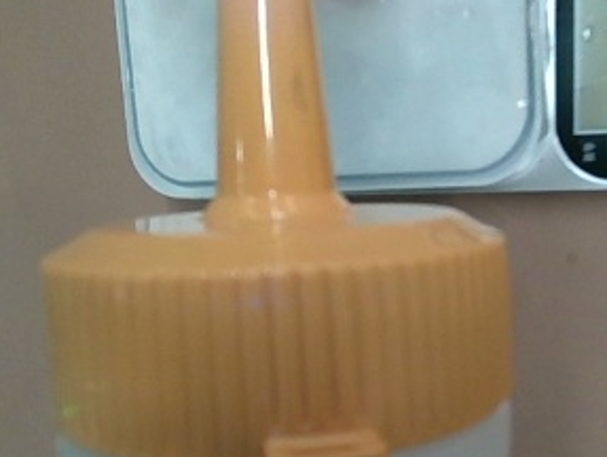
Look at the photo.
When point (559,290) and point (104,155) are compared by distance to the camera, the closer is point (559,290).
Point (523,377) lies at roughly 29cm from the camera.
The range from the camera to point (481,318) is 26cm.
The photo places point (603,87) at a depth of 25cm.
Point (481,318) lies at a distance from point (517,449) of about 7cm.
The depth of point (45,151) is 36cm.
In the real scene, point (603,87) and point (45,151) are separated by 23cm, point to point.
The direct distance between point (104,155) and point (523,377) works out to 19cm.
